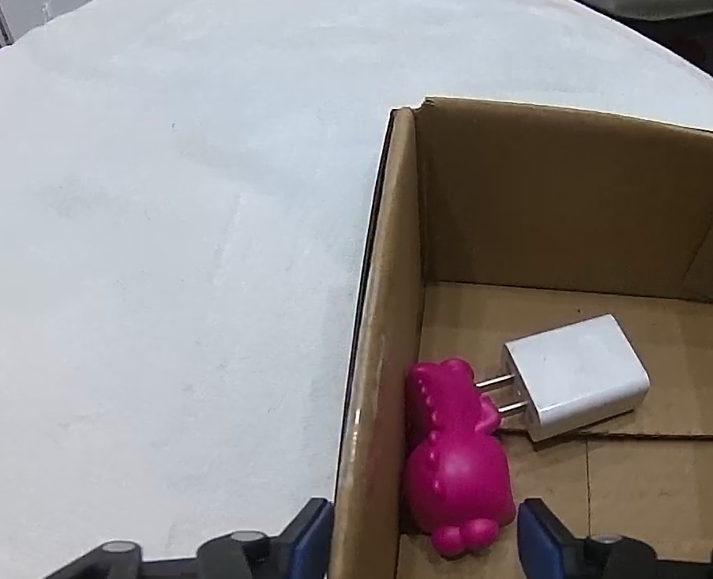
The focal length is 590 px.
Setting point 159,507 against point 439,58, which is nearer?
point 159,507

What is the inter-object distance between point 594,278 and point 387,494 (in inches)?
5.25

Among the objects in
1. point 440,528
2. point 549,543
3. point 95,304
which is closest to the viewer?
point 549,543

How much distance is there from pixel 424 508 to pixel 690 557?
0.328 feet

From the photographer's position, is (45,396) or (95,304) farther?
(95,304)

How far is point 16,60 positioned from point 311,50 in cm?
32.8

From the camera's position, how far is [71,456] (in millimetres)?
221

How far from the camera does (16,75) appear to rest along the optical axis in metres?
0.460

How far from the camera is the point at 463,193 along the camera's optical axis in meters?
0.206

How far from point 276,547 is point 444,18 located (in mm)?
403

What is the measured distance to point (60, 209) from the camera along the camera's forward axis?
321 millimetres

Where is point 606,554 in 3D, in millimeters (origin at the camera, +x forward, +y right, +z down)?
(86, 43, 45)

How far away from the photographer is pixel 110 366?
24.7cm

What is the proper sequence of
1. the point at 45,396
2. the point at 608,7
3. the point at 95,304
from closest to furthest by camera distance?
1. the point at 45,396
2. the point at 95,304
3. the point at 608,7

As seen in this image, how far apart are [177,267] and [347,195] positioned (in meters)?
0.091

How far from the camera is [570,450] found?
0.199m

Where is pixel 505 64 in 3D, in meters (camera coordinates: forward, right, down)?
(0.360, 0.094, -0.152)

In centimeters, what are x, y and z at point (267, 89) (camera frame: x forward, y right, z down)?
(36.7, -6.0, -13.2)

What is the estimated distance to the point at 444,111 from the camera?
0.597 feet

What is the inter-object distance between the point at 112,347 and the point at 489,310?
16.9cm

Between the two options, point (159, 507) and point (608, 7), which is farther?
point (608, 7)

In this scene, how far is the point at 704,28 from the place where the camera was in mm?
522

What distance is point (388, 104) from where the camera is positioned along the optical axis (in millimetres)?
340
